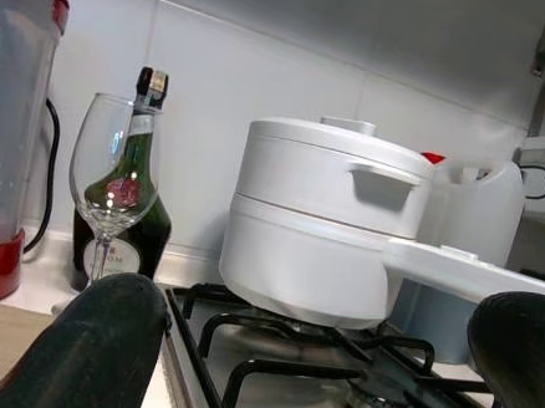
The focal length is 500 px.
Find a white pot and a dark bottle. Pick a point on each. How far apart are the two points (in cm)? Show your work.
White pot: pixel (329, 171), depth ≈ 42.9 cm
Dark bottle: pixel (136, 250), depth ≈ 50.9 cm
Difference across the image ≈ 20.0 cm
Depth difference = 50.9 - 42.9 = 8.0 cm
Straight-line distance = sqrt(difference across the image^2 + depth difference^2) = sqrt(20.0^2 + 8.0^2) = 21.5 cm
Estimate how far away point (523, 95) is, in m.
0.796
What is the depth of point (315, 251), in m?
0.437
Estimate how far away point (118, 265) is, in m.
0.498
